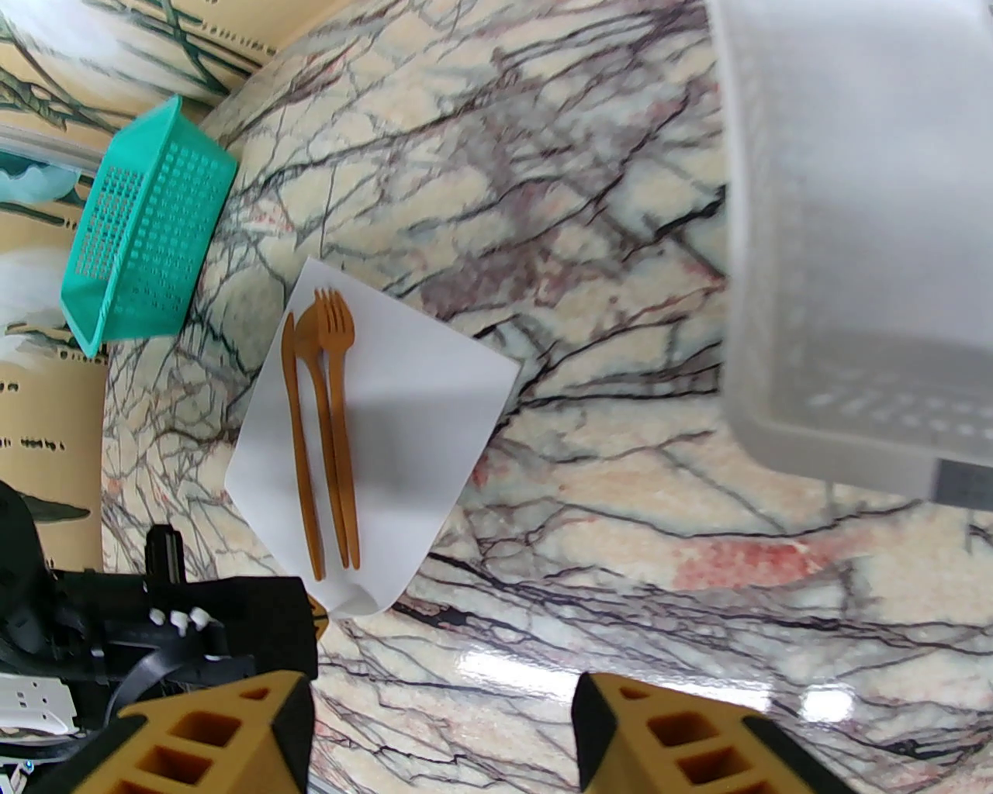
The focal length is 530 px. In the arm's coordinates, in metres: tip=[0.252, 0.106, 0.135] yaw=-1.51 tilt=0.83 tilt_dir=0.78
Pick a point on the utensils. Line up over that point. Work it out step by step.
Utensils: at (330, 433)
Spot straight below the gripper: (647, 546)
Error right in the picture ~ -0.193 m
Error up in the picture ~ 0.055 m
Picture right, in the arm's axes = (cos(yaw), sin(yaw)) = (cos(-1.51), sin(-1.51)) = (0.061, -0.998)
Picture up, in the arm's axes = (-sin(yaw), cos(yaw)) = (0.998, 0.061)
Move = error right * picture right + error up * picture up = -0.193 * (0.061, -0.998) + 0.055 * (0.998, 0.061) = (0.043, 0.196) m
Target = tip + move = (0.252, 0.106) + (0.043, 0.196) = (0.295, 0.302) m
Distance to move = sqrt(0.043**2 + 0.196**2) = 0.201 m
Lined up before the move (within 0.02 m)? 0.201 >= 0.02, so no
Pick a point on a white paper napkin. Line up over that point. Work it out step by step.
White paper napkin: at (410, 402)
Spot straight below the gripper: (647, 546)
Error right in the picture ~ -0.130 m
Error up in the picture ~ 0.070 m
Picture right, in the arm's axes = (cos(yaw), sin(yaw)) = (cos(-1.51), sin(-1.51)) = (0.061, -0.998)
Picture up, in the arm's axes = (-sin(yaw), cos(yaw)) = (0.998, 0.061)
Move = error right * picture right + error up * picture up = -0.130 * (0.061, -0.998) + 0.070 * (0.998, 0.061) = (0.062, 0.134) m
Target = tip + move = (0.252, 0.106) + (0.062, 0.134) = (0.314, 0.240) m
Distance to move = sqrt(0.062**2 + 0.134**2) = 0.148 m
Lined up before the move (within 0.02 m)? 0.148 >= 0.02, so no
